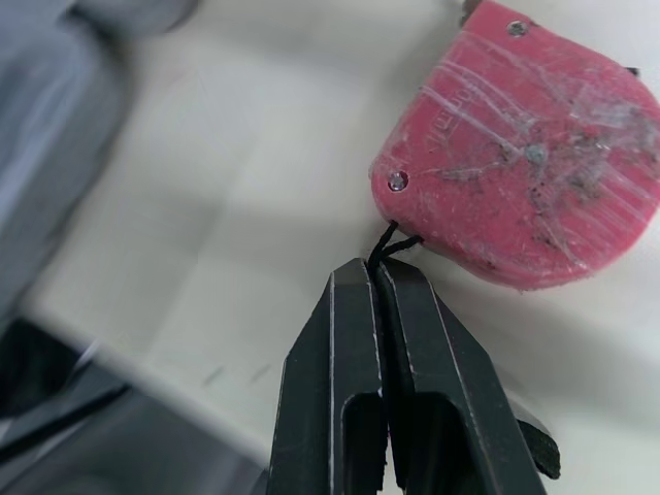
Query: Where in the image can you see a red tape measure?
Result: (525,175)
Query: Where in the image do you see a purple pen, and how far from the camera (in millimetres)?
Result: Purple pen not visible
